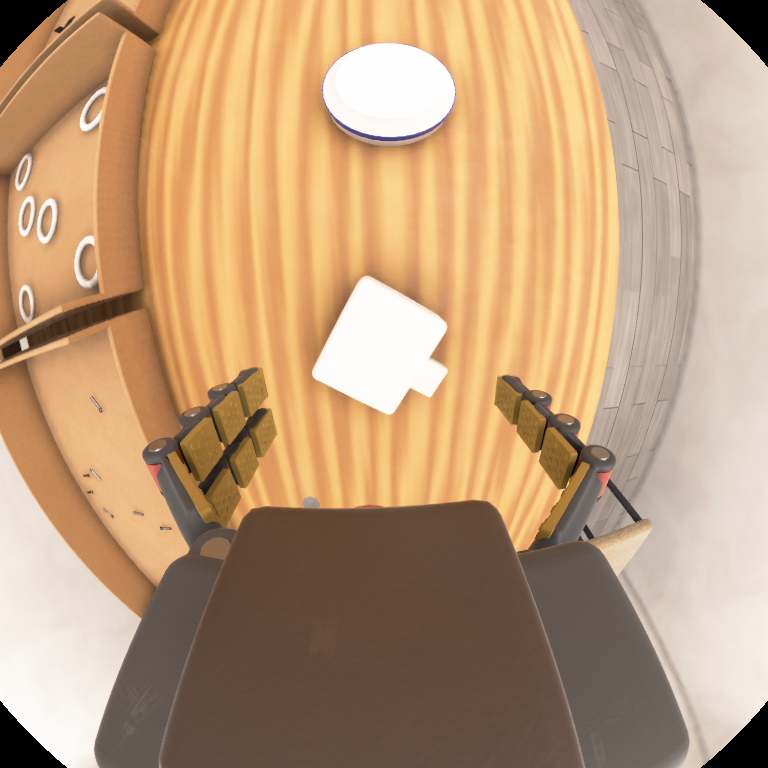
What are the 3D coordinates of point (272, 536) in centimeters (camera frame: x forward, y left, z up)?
(2.8, 1.2, -1.6)

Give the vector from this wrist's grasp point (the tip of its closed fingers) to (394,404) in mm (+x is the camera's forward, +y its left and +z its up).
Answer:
(87, -10, -11)

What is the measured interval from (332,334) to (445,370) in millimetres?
97

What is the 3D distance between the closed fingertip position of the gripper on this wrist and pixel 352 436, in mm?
155

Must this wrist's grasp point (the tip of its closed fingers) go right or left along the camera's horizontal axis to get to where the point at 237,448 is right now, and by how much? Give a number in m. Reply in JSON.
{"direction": "left", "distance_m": 0.070}

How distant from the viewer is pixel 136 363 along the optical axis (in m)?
0.233

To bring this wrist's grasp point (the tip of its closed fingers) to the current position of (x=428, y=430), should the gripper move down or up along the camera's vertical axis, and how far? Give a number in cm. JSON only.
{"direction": "down", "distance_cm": 4.2}

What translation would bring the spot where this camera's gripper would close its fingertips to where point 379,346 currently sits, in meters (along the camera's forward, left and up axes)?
(0.067, 0.002, 0.036)

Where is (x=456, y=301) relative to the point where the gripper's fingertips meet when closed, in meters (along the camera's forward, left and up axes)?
(0.090, -0.066, 0.081)

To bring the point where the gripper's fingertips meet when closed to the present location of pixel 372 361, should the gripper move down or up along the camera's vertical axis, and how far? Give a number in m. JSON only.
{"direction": "up", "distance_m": 0.025}

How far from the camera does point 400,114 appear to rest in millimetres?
164

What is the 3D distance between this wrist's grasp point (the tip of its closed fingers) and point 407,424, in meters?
0.146

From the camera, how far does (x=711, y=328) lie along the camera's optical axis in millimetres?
818

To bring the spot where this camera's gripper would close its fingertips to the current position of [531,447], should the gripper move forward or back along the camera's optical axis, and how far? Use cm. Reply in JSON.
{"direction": "back", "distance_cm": 4.5}

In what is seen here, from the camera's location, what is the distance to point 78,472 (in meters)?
0.348

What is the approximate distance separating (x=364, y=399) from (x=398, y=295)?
91 millimetres

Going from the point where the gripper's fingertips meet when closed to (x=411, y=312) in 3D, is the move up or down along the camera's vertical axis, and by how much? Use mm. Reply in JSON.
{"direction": "up", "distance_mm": 62}

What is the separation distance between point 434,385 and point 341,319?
94 millimetres

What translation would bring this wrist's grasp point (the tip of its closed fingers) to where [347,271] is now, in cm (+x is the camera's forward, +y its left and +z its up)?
(7.8, 3.1, 10.5)

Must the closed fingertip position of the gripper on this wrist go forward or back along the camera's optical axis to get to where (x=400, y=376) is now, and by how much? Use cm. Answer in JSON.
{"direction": "forward", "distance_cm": 7.7}
